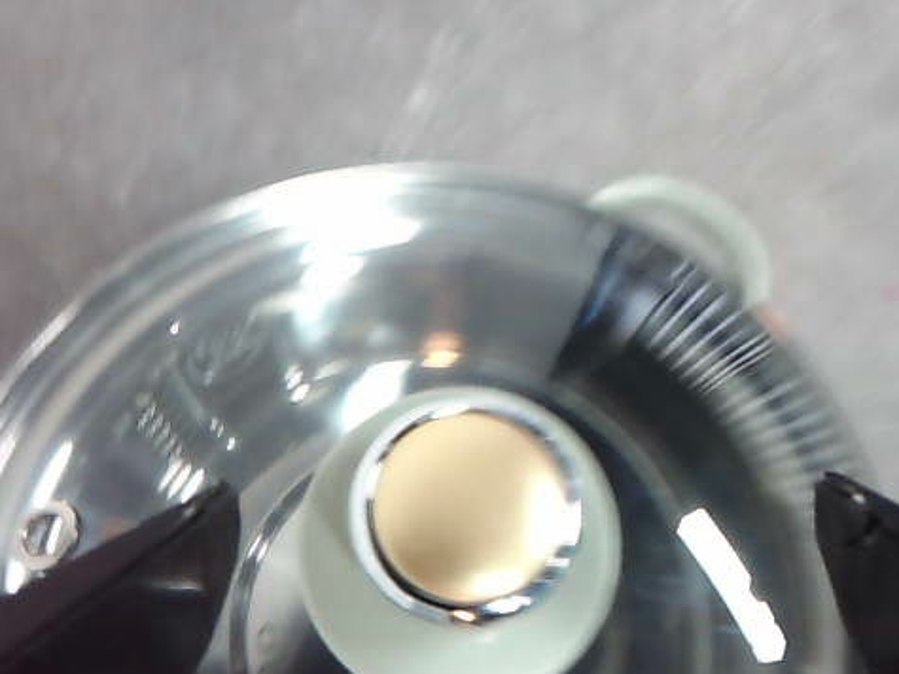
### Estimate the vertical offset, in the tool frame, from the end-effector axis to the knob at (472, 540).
1.0 in down

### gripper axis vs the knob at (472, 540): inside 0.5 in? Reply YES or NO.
NO

